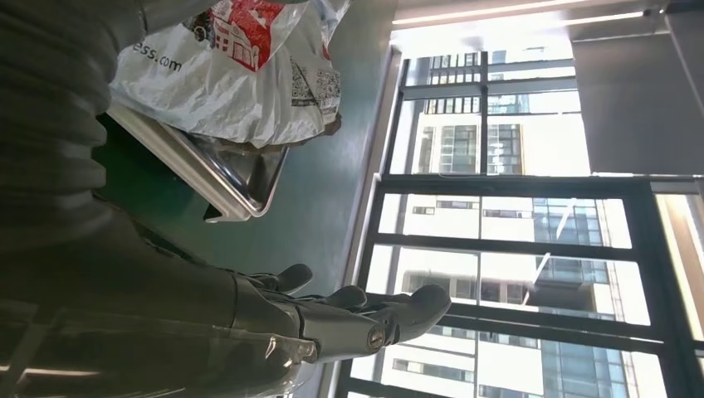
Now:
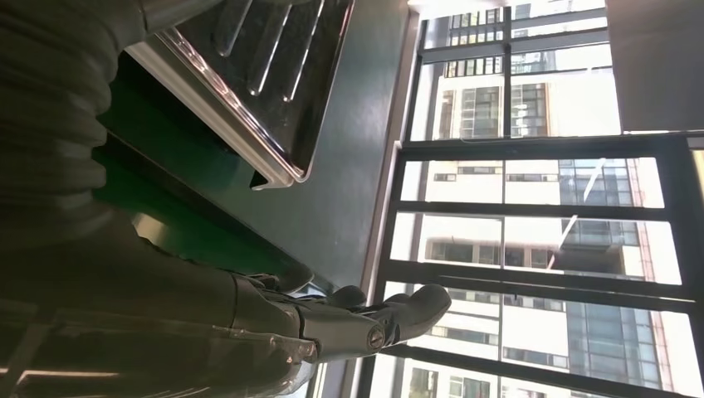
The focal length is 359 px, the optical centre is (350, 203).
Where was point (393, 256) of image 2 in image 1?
[368, 289]
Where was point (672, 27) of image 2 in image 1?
[631, 80]
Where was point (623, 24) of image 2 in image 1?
[590, 74]
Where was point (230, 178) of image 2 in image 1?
[182, 210]
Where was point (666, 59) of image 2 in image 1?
[628, 108]
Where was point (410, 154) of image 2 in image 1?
[389, 187]
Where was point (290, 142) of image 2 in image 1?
[249, 173]
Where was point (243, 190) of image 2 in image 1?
[196, 222]
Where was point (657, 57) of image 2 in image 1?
[620, 106]
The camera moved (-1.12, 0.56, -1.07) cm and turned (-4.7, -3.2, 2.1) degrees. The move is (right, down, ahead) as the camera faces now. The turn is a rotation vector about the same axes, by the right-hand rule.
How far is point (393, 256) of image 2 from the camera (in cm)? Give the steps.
Match in image 1: (368, 289)
Lens distortion: small
Without the rotation = (368, 289) rotated by (4.7, 3.2, -2.1) degrees = (390, 258)
Parallax in x = 390 − 393 = -3 px, too small to triangulate
Estimated depth ≈ 259.5 cm
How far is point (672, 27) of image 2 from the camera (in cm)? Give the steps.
Match in image 1: (631, 80)
Lens distortion: small
Without the rotation = (631, 80) rotated by (4.7, 3.2, -2.1) degrees = (670, 28)
Parallax in x = 670 − 672 = -2 px, too small to triangulate
Estimated depth ≈ 190.9 cm
